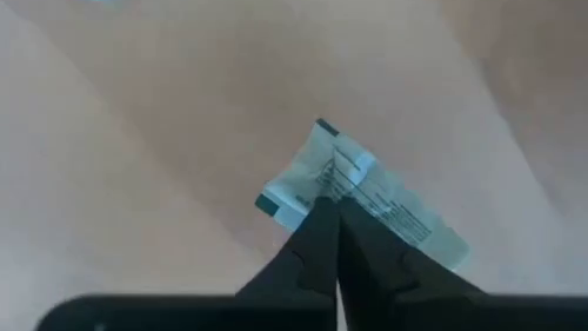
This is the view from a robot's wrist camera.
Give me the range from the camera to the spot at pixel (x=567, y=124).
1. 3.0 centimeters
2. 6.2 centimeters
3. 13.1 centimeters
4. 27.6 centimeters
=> 3
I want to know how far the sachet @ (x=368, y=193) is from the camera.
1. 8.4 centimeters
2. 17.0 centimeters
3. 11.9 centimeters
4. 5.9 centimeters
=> 3
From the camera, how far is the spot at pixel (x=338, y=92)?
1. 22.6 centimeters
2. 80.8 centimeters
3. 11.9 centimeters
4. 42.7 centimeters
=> 3
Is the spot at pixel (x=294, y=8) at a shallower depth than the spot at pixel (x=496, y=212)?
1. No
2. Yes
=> 2
